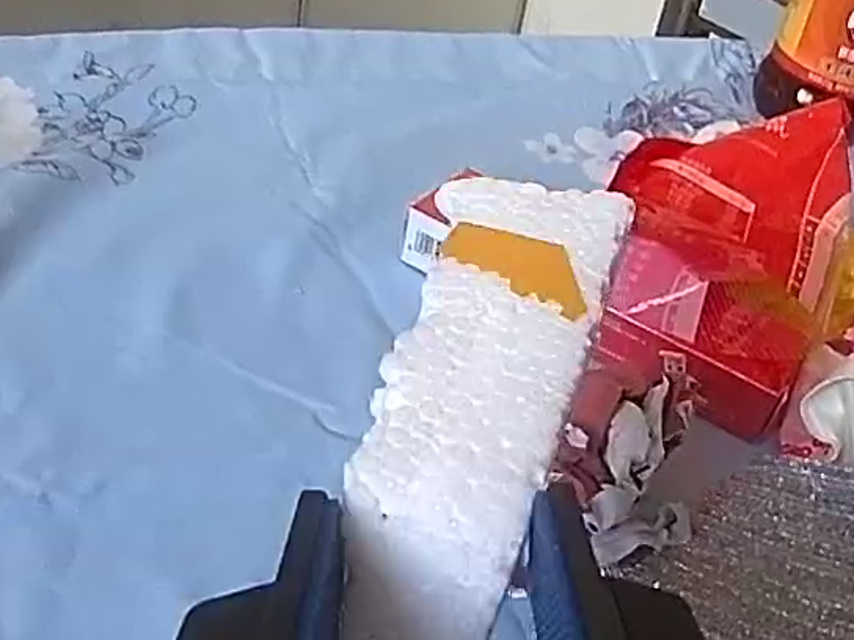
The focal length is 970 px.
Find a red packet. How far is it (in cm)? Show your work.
Position in the image: (722, 283)
Opposite edges: (708, 417), (736, 131)
Size in the image = sqrt((736 - 708)^2 + (417 - 131)^2) = 287 px
Actual size: about 9.1 cm
Depth = focal length * actual size / size in the image = 970 * 9.1 / 287 = 30.8 cm
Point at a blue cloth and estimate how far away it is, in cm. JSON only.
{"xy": [129, 290], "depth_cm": 29.7}
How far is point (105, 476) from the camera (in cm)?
23.8
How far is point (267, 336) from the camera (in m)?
0.293
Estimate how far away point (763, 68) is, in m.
0.487
